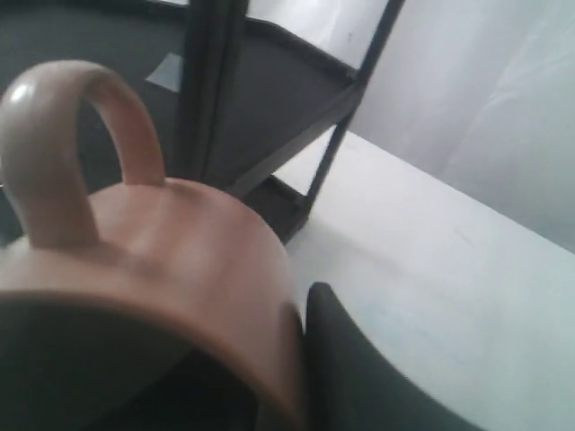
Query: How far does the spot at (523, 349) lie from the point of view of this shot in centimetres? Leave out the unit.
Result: 42.3
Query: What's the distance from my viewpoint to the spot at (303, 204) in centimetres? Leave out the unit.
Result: 46.7
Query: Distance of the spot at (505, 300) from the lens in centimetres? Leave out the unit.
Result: 46.6
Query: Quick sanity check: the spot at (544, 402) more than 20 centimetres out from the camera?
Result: yep
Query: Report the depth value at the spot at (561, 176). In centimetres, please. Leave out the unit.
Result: 63.3
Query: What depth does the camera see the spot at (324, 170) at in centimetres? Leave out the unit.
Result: 45.4
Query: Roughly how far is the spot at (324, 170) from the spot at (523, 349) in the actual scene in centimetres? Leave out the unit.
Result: 25.4
